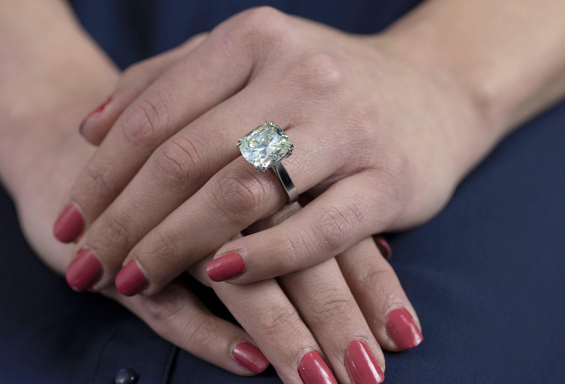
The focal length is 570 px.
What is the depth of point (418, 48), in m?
0.27
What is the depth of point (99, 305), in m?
0.23
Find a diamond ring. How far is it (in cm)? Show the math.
Location: (269, 154)
Endpoints: (255, 128), (297, 199)
Size in pixels = √((297 − 255)² + (199 − 128)²) = 82 px
Actual size ≈ 2.6 cm
Depth = focal length × actual size / size in pixels = 570 × 2.6 / 82 = 18.1 cm
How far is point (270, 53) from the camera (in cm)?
21.9
